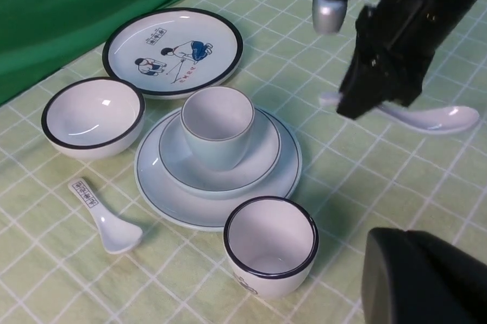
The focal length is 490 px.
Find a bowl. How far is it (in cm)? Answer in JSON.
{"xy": [92, 121], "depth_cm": 57.5}
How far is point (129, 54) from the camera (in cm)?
68.3
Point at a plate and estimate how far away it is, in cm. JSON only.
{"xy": [174, 50], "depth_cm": 68.7}
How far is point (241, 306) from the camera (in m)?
0.439
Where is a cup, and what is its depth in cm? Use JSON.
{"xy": [271, 230], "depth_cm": 44.3}
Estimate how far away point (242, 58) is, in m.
0.676
